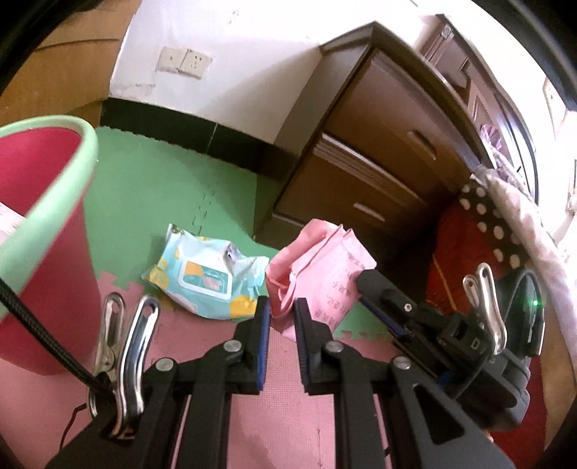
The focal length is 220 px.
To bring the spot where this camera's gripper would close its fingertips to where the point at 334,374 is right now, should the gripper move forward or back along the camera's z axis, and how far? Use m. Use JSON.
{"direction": "back", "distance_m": 0.061}

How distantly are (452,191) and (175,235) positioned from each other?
0.622 m

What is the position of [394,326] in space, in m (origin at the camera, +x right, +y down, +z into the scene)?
(0.083, 0.057, 0.136)

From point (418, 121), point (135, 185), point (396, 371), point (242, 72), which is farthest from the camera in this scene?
point (242, 72)

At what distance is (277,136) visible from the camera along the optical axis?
666 mm

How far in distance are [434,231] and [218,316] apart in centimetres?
54.3

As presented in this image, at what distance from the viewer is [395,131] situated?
32.6 centimetres

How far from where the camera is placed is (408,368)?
0.207ft

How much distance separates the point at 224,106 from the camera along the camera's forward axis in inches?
23.44

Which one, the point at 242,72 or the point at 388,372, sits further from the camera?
the point at 242,72

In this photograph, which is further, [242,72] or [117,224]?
[242,72]

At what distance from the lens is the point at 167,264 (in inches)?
12.60

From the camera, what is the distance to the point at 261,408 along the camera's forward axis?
273 millimetres

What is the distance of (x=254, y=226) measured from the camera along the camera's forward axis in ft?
1.782

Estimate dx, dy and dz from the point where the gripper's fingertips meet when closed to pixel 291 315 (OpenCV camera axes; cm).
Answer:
(0.8, 0.7, -0.2)

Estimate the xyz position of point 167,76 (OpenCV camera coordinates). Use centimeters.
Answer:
(-35.9, -55.1, 49.1)

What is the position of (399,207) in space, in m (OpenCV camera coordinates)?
(0.280, -0.090, 0.455)

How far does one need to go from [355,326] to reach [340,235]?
420 millimetres

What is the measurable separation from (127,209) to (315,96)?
0.485 meters

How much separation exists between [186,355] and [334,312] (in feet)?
0.830

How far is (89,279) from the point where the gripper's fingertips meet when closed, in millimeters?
212

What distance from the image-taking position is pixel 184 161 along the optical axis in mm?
620

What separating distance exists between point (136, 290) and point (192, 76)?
0.643m

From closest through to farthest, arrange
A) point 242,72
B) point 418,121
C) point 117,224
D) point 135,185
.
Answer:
point 418,121
point 117,224
point 135,185
point 242,72

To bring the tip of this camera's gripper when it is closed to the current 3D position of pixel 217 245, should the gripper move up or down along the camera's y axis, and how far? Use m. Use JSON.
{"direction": "up", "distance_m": 0.037}

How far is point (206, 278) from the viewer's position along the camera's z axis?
1.185 feet
